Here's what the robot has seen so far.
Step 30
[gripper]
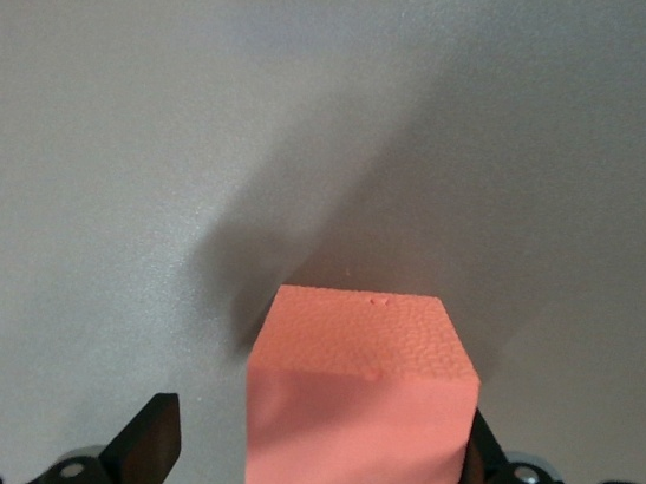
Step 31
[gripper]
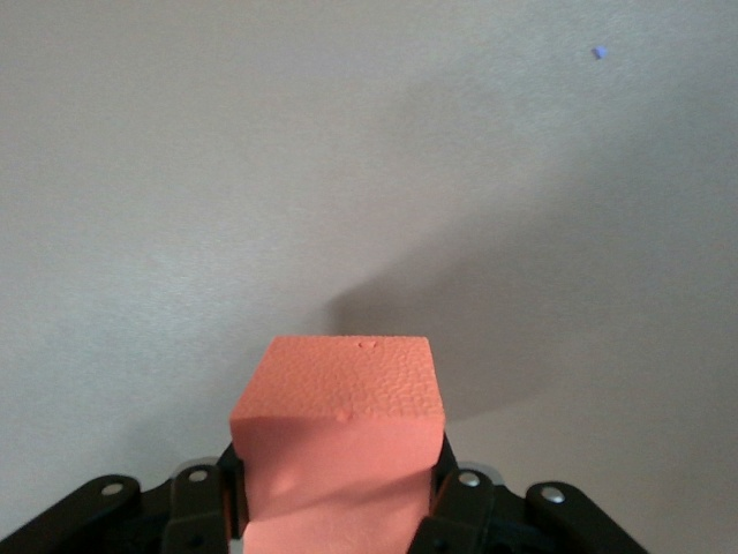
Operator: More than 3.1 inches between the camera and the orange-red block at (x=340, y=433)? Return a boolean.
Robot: true
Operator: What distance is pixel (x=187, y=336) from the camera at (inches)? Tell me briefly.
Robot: Around 8.3 inches.
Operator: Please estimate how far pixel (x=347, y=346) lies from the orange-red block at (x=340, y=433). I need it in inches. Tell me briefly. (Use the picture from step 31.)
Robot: Looks like 1.8 inches.
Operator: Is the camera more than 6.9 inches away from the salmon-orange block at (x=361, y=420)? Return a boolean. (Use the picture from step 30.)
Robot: false
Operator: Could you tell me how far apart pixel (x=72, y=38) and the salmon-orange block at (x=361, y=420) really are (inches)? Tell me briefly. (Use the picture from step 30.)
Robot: About 6.0 inches, straight-line.
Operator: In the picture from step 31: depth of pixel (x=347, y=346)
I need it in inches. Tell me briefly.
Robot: Around 6.4 inches.
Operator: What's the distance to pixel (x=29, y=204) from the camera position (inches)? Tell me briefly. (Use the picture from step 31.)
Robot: Estimated at 8.0 inches.
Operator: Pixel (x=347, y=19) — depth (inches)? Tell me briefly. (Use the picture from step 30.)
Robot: Estimated at 5.8 inches.
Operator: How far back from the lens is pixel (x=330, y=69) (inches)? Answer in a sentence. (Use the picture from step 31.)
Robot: The camera is 7.4 inches from pixel (x=330, y=69).
